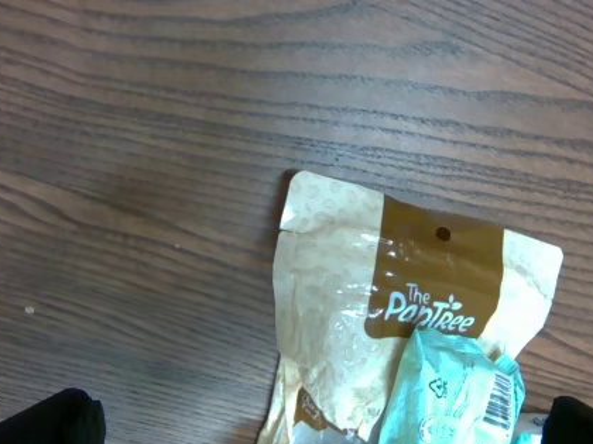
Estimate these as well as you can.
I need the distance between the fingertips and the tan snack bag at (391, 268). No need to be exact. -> about 0.11 meters
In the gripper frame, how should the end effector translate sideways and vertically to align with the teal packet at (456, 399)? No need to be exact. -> 0.06 meters to the right / 0.07 meters down
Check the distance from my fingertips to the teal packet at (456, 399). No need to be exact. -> about 0.13 meters
